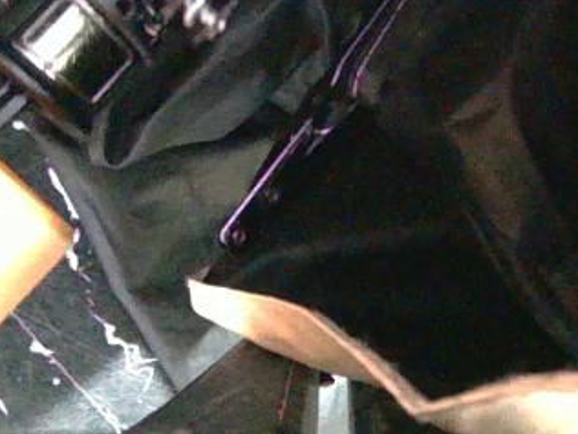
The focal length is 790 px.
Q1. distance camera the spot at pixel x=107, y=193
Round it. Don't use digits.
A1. Fifteen centimetres

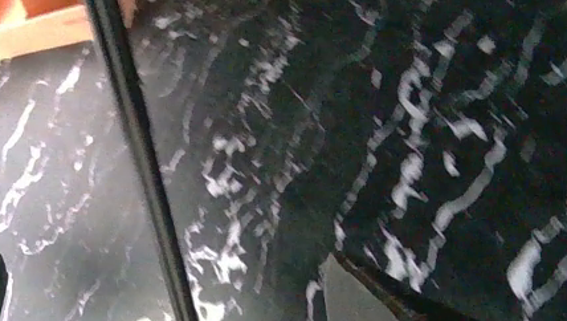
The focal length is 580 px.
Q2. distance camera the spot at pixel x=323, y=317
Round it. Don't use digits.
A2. Thirty-two centimetres

